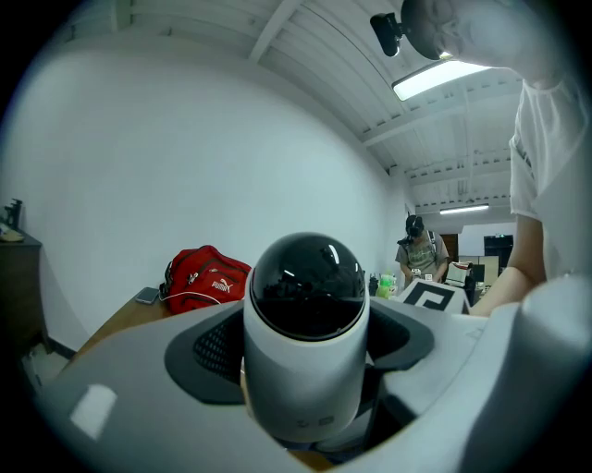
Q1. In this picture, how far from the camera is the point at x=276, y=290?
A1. 86 millimetres

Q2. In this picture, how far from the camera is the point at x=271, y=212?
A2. 902 millimetres

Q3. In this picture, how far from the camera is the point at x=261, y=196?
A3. 864 millimetres

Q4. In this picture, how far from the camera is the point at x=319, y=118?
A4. 1230 millimetres

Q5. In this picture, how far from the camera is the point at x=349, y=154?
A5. 1474 millimetres

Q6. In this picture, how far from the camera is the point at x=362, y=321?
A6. 89 millimetres

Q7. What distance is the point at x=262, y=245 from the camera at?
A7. 857 millimetres

